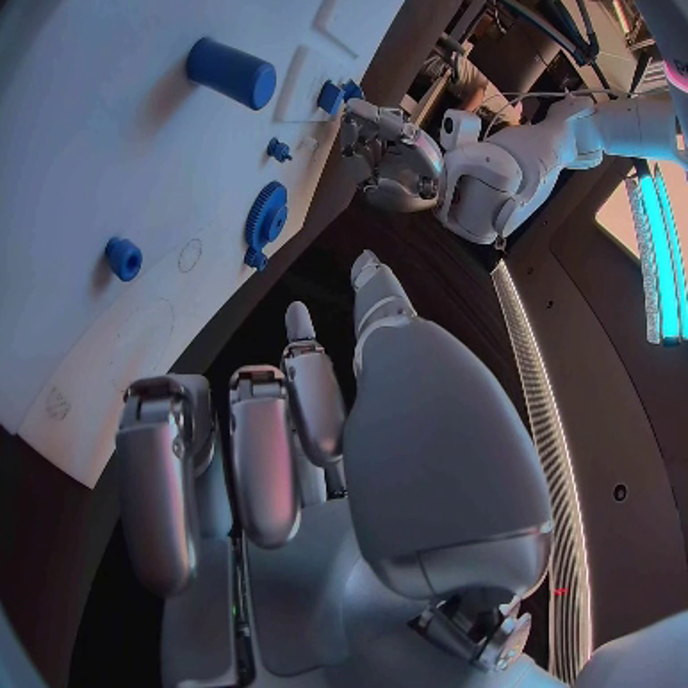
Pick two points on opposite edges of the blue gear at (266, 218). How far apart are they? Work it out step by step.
True size: about 7.6 cm
Edge pixels: (246, 263), (282, 184)
Apparent size = sqrt((282 - 246)^2 + (263 - 184)^2) = 87 px
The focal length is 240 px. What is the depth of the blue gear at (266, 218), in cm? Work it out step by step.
Depth = focal length * true size / apparent size = 240 * 7.6 / 87 = 21.0 cm
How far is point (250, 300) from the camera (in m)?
0.328
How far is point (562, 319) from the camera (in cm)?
155.9
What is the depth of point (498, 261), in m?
2.438
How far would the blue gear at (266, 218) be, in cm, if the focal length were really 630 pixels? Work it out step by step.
Depth = focal length * true size / apparent size = 630 * 7.6 / 87 = 55.0 cm
